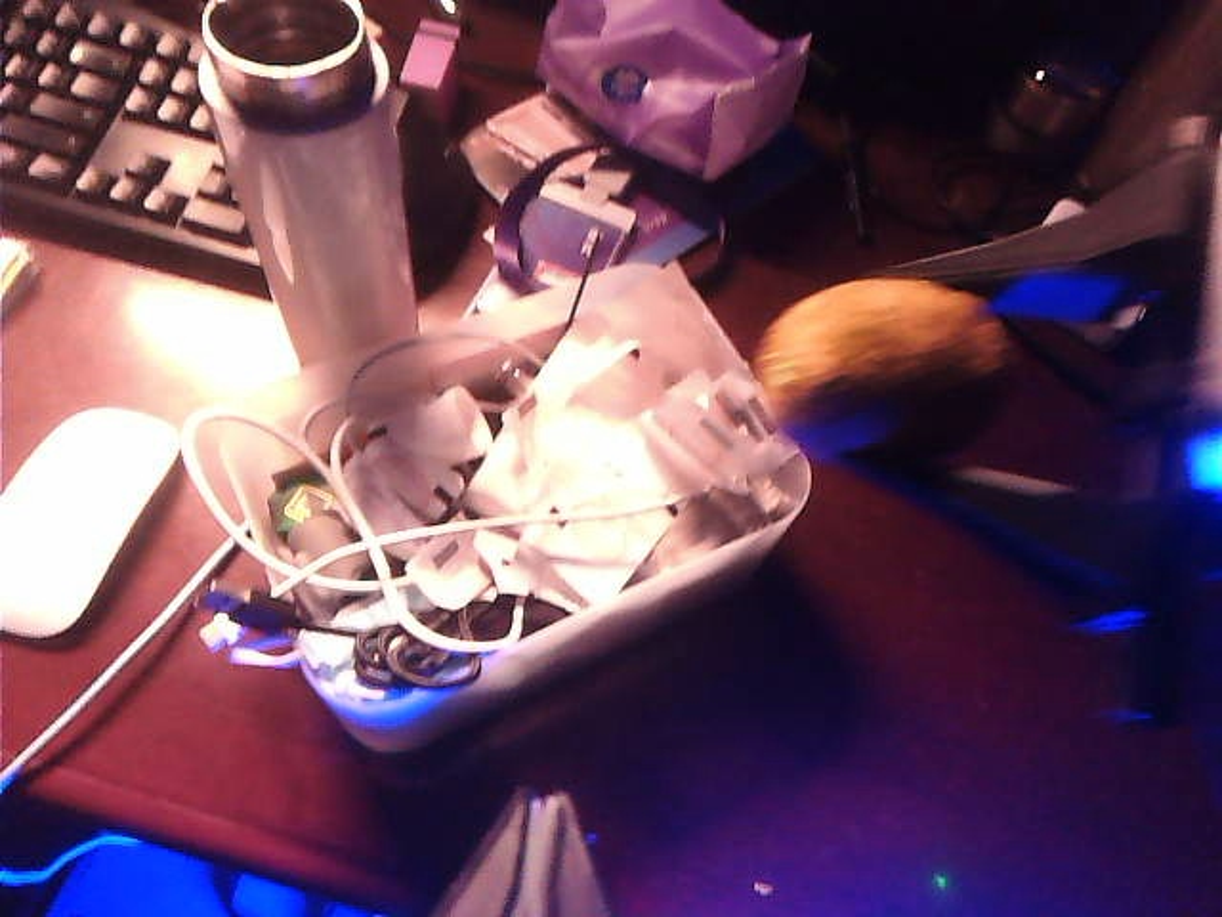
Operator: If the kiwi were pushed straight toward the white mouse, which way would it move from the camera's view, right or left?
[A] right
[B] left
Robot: B
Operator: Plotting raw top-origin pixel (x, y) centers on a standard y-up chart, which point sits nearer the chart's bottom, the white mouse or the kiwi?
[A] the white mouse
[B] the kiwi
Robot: B
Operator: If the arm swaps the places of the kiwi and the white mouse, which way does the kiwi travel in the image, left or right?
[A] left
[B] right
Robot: A
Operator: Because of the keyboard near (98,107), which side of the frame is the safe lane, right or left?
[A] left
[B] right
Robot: B
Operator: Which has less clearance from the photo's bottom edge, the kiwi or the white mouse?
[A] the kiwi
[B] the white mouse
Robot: B
